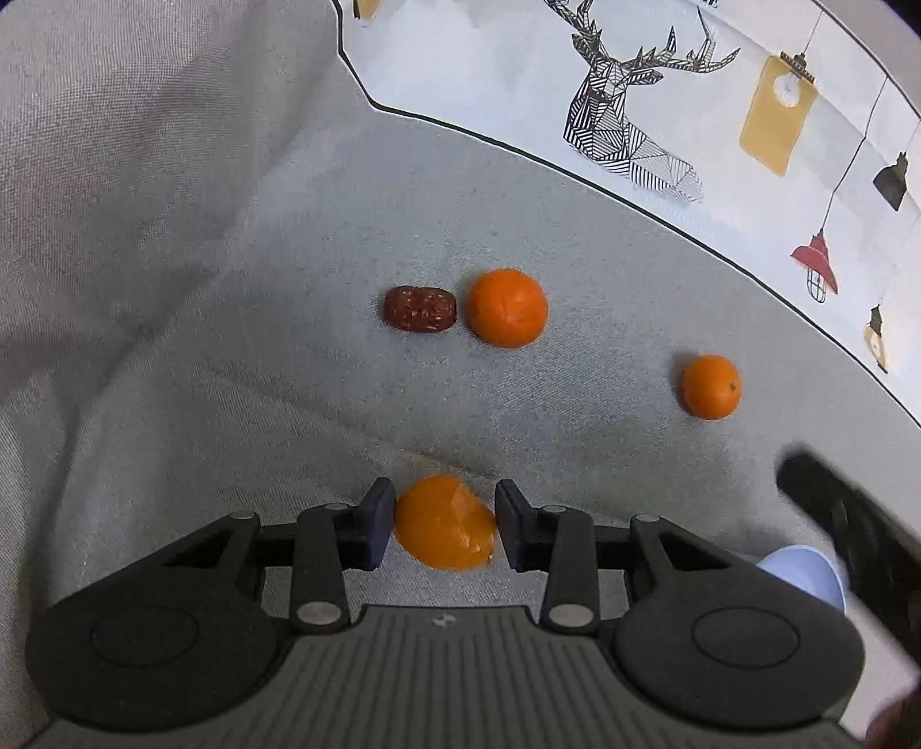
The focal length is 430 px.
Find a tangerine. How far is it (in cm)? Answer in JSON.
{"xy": [711, 383], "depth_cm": 20.6}
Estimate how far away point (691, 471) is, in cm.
21.2
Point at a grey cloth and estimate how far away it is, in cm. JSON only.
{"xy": [212, 211], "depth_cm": 17.7}
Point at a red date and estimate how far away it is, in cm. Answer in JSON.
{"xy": [410, 307], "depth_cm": 18.9}
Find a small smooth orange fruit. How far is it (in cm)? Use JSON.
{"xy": [442, 524], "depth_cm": 13.0}
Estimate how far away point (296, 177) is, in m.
0.214
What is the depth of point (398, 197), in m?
0.226
